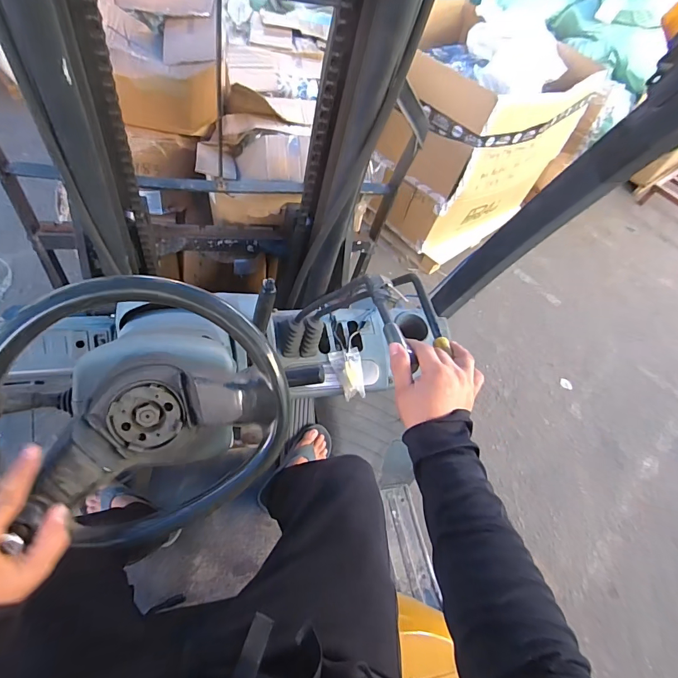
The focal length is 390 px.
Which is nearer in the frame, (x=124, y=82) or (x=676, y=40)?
(x=676, y=40)

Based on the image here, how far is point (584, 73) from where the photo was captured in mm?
2068

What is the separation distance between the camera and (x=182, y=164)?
1.29 m

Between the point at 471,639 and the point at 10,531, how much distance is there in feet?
1.31

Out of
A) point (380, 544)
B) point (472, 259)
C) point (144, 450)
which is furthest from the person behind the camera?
point (472, 259)

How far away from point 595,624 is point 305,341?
1.77 meters

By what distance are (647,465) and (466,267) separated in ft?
6.56

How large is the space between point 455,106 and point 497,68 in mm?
543

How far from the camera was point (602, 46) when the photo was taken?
7.138 feet

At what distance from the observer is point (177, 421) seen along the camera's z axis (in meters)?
0.41

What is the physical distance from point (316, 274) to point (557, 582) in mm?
1655

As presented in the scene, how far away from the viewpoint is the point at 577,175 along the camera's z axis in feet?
1.94

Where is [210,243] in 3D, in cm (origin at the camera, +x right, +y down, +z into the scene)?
(-41.0, -30.1, 124.7)

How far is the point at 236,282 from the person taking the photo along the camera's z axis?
5.678 ft

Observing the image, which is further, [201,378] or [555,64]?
[555,64]

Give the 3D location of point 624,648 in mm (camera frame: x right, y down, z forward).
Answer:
(1135, 1237, 1595)

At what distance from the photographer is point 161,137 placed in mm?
1267

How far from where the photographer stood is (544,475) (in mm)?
1838

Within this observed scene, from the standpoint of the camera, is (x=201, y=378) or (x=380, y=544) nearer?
(x=201, y=378)

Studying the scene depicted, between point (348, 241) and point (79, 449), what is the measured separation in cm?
90.8

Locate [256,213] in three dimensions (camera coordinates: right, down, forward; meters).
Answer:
(-0.274, -0.412, 1.306)

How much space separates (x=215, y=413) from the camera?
39.8 cm

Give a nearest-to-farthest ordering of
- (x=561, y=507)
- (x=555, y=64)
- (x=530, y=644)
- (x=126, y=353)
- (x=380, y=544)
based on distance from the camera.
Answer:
(x=530, y=644) < (x=126, y=353) < (x=380, y=544) < (x=561, y=507) < (x=555, y=64)
